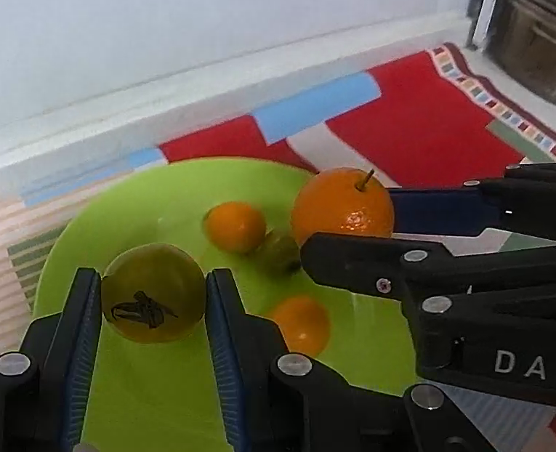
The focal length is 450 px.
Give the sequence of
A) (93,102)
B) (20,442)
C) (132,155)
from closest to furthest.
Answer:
(20,442)
(93,102)
(132,155)

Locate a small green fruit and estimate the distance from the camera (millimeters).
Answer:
(278, 251), 256 millimeters

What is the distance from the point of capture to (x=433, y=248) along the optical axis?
0.122 m

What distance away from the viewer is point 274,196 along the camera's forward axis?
30.0 cm

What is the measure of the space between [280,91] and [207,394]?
0.256 m

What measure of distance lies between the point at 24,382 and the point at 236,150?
0.915ft

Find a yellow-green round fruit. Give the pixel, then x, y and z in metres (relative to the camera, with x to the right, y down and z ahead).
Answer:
(153, 303), at (-0.032, 0.021, 0.115)

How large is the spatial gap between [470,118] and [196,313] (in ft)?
1.393

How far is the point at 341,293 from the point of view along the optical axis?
0.265m

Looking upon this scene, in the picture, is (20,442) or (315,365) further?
(315,365)

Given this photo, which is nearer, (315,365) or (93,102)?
(315,365)

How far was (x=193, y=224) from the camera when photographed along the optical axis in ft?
0.913

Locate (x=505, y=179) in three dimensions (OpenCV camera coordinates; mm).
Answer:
(90, -14, 157)

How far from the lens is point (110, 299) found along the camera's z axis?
0.378ft

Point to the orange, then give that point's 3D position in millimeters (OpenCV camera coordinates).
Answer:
[342,212], at (23, -4, 155)

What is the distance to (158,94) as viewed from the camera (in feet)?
0.991

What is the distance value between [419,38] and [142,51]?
1.173 ft

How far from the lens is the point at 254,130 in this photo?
1.142ft

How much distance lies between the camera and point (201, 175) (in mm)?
295

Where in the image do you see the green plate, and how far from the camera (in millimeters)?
(179, 437), 185 millimeters

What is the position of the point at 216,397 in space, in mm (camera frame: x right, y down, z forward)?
(-26, 86, 210)

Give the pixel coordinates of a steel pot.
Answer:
(551,53)
